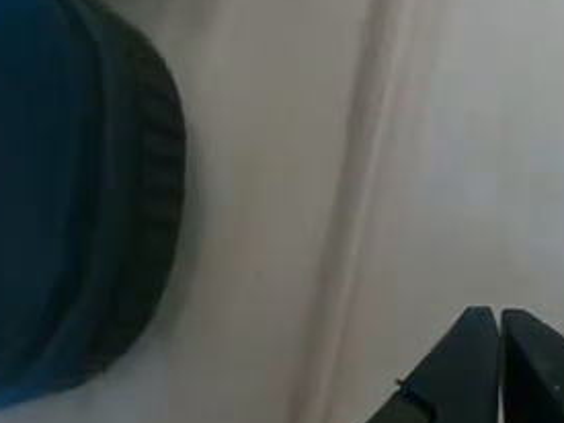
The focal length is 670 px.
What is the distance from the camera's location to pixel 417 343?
132 mm

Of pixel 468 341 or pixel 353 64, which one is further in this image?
pixel 353 64

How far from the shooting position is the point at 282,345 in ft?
0.458

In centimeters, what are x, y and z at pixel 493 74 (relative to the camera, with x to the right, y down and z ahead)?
(4.5, -3.0, 13.8)

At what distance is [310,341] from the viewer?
0.138 metres

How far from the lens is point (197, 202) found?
0.150 metres

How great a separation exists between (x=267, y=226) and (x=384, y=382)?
41 millimetres

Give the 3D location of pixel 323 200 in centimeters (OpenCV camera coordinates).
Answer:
(0.9, -0.2, 14.3)

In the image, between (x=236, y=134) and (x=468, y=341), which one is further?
(x=236, y=134)

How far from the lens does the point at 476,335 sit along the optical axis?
0.089 metres

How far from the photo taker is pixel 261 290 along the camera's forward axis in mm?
143

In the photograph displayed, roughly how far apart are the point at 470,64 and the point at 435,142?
0.75 inches

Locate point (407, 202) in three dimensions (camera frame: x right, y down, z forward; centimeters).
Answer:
(2.6, -0.2, 13.8)

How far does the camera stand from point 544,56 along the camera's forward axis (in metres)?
0.136

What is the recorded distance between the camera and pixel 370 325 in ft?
0.445

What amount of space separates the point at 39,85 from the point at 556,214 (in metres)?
0.101

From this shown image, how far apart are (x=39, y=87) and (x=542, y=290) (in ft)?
0.334

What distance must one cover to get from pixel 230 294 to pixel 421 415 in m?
0.081

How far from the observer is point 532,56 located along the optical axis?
0.137 meters
